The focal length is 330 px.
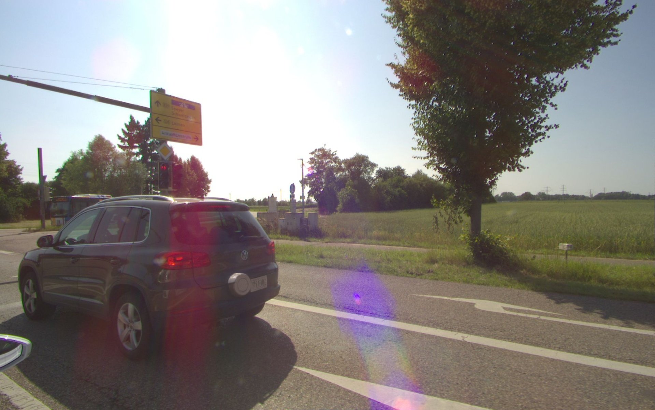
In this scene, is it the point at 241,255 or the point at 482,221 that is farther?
the point at 482,221

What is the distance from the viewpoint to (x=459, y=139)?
28.6ft

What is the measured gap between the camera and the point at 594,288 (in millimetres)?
6505

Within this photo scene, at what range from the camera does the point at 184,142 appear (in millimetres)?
15851

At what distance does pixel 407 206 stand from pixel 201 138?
156 ft

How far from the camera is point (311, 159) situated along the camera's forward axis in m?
70.8

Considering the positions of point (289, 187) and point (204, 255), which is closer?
point (204, 255)

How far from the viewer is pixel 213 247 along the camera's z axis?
3.55 m

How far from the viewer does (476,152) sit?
835 centimetres

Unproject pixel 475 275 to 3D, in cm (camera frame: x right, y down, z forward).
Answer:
(338, 142, 768)

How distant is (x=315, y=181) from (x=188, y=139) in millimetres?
55016

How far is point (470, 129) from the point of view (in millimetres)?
8098

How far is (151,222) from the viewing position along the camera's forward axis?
3.49 metres

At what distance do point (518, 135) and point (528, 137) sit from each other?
756 mm

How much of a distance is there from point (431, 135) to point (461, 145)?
0.99 metres

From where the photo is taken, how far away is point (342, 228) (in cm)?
1870

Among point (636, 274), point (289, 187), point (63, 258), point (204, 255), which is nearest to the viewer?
point (204, 255)

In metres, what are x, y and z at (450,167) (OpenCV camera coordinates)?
(3.35, -1.14, 9.17)

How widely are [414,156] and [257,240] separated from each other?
296 inches

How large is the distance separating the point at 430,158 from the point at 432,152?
56 cm

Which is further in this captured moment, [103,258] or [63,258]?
[63,258]

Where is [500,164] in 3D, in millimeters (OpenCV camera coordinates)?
(4562, -1197, 8851)

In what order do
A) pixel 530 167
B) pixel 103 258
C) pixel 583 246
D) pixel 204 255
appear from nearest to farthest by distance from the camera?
pixel 204 255, pixel 103 258, pixel 530 167, pixel 583 246
